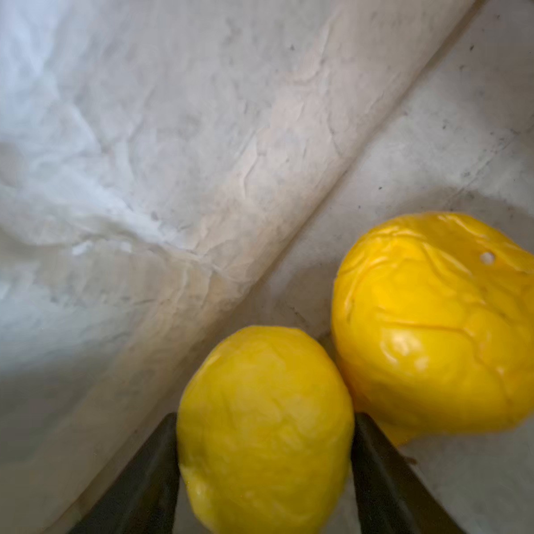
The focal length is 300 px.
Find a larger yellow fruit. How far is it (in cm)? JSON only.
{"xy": [264, 414], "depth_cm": 7.5}
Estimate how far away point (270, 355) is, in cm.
8.2
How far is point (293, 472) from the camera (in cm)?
7.3
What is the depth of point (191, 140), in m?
0.066
